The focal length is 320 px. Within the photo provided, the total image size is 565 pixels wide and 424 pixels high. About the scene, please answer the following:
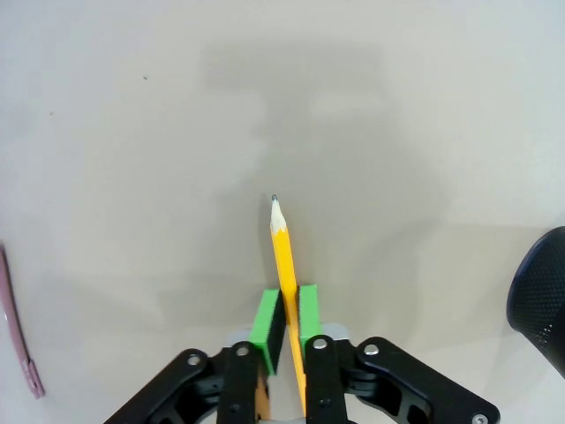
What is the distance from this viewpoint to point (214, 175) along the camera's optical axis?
0.140 meters

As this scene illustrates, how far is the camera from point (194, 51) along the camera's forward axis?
12.3cm

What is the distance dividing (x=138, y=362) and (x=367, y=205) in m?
0.163

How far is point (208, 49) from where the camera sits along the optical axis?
0.123 metres

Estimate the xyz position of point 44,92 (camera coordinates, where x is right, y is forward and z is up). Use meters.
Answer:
(-0.124, 0.123, 0.066)

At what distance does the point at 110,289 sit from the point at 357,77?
164 millimetres

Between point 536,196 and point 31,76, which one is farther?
point 536,196

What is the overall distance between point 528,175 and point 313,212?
0.414ft

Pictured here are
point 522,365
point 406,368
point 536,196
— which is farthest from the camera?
point 522,365

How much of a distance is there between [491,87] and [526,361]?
211 mm

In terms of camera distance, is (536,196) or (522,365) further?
(522,365)

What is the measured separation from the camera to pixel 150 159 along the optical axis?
0.137 meters

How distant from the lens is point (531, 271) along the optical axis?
15.3 cm

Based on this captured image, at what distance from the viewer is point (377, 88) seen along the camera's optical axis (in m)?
0.130

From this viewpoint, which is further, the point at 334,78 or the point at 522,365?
the point at 522,365

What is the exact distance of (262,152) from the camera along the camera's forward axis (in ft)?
0.451

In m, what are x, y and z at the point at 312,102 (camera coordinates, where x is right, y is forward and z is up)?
(0.012, 0.132, 0.050)

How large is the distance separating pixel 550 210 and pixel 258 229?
0.581 feet

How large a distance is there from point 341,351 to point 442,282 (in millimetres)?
86

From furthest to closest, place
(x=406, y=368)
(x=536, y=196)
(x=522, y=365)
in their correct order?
1. (x=522, y=365)
2. (x=536, y=196)
3. (x=406, y=368)

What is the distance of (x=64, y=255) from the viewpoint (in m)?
0.149

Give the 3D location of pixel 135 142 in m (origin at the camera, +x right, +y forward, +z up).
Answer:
(-0.069, 0.134, 0.036)

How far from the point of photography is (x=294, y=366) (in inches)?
6.65
